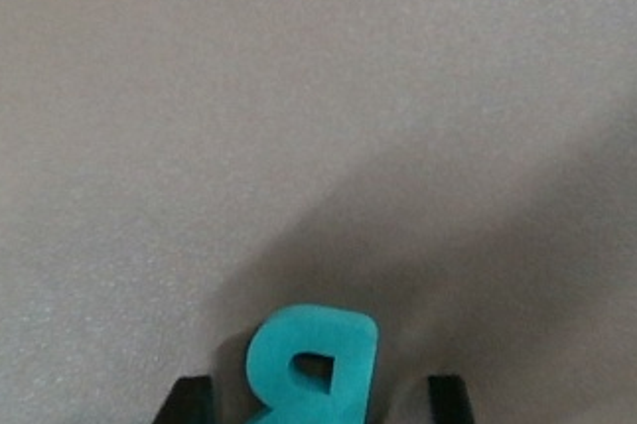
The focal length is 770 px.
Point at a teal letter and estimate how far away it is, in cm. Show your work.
Location: (314, 409)
Edge pixels: (250, 385), (367, 404)
Size in pixels = sqrt((367 - 250)^2 + (404 - 385)^2) = 119 px
True size ≈ 2.4 cm
Distance from the camera = focal length * true size / size in pixels = 770 * 2.4 / 119 = 15.5 cm
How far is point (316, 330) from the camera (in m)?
0.152
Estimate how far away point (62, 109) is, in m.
0.163
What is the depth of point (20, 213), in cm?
16.5
